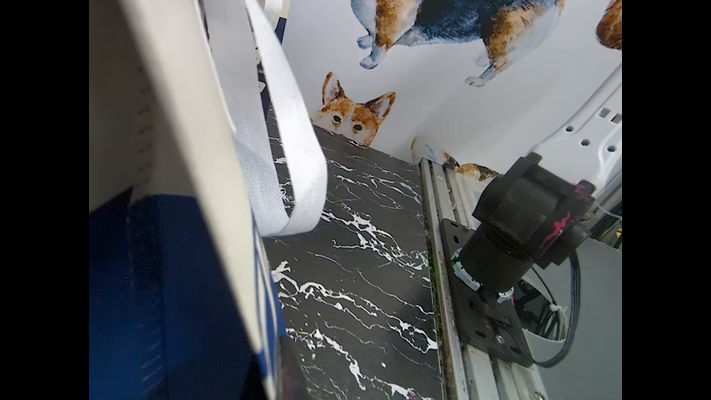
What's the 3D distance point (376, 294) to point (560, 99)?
0.495 m
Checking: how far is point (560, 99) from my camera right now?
0.644 m
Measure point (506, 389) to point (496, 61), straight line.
0.484 m
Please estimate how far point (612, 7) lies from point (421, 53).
0.265 m
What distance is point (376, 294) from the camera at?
0.376 m
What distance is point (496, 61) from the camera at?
0.621 m
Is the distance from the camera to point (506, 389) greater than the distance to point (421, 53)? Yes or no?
no
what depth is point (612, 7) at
0.572 m
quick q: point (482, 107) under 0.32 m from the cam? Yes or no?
no
